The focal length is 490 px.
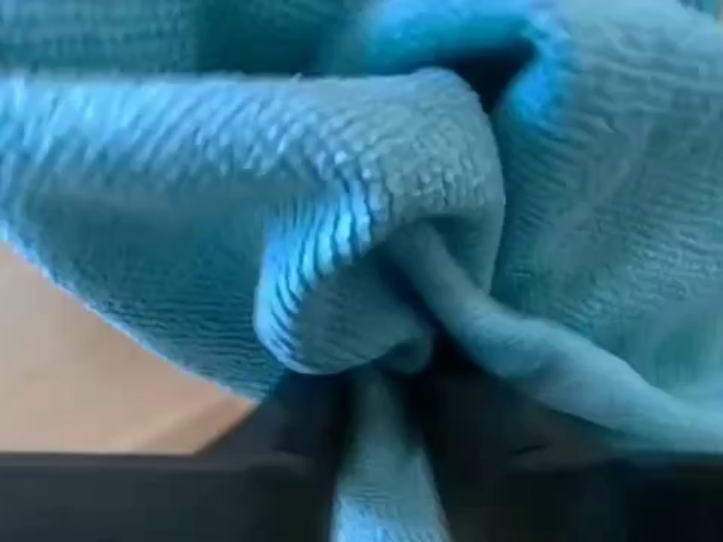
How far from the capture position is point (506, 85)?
8.5cm

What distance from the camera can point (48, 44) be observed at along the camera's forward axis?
7.5 centimetres

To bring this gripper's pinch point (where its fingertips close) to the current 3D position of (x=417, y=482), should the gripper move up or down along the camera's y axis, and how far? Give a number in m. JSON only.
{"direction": "down", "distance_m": 0.022}

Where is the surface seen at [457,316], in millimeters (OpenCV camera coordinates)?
(17, 8, 88)

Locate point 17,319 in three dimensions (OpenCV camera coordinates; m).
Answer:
(-0.078, 0.011, 0.106)

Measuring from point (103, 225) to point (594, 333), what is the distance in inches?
3.72

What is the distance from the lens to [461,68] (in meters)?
0.09

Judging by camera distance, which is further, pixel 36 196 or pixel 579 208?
pixel 579 208

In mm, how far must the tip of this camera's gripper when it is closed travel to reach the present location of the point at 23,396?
85

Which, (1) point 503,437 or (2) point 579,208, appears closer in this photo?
(1) point 503,437

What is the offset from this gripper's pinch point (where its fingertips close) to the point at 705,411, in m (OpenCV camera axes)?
(0.071, 0.011, 0.000)

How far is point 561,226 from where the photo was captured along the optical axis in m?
0.09

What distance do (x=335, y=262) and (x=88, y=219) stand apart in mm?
39

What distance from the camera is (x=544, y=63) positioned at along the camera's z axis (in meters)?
0.08

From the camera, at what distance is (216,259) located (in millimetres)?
82

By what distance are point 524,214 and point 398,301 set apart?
0.03 meters

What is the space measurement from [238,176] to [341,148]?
0.051ft

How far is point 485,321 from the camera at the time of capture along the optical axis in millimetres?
88

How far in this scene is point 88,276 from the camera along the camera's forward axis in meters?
0.08

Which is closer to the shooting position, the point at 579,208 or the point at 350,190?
the point at 350,190

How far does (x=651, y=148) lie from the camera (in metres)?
0.09

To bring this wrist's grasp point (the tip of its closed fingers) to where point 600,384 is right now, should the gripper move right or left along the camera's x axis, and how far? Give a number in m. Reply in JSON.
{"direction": "right", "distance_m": 0.041}

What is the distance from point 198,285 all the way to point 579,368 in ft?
0.24

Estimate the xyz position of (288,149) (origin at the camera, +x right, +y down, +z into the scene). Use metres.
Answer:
(-0.010, -0.017, 0.069)

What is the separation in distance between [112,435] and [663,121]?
0.13 m
